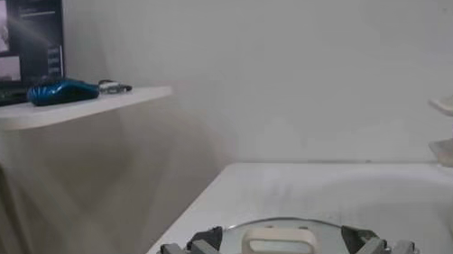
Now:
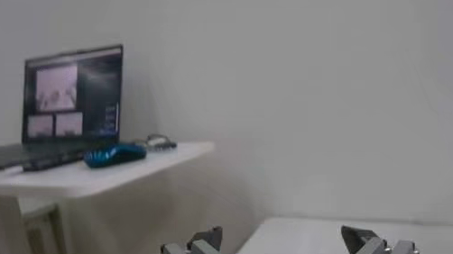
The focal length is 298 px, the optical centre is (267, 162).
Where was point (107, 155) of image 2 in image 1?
[53, 91]
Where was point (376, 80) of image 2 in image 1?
[333, 22]
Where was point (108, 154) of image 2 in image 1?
[54, 90]
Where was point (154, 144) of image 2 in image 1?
[107, 87]
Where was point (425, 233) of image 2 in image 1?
[375, 170]
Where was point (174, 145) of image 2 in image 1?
[129, 88]
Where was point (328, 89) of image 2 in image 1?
[286, 31]
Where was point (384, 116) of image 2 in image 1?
[340, 59]
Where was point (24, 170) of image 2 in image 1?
out of view
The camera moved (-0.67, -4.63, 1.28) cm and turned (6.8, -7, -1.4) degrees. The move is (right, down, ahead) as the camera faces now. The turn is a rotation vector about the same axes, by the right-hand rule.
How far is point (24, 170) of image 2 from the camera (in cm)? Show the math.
Same point in image 1: out of view, so can't triangulate
Estimated depth ≈ 48.9 cm
